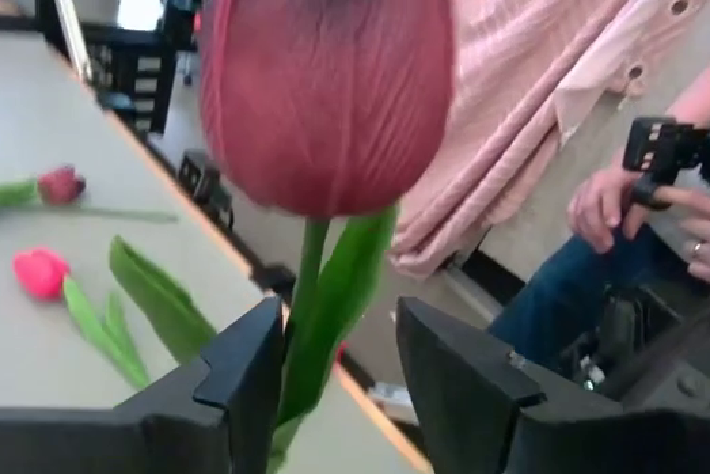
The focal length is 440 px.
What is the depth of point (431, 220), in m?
1.972
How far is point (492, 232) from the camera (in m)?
1.940
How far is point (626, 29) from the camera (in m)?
1.370
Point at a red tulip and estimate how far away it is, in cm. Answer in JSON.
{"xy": [42, 269], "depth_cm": 35.1}
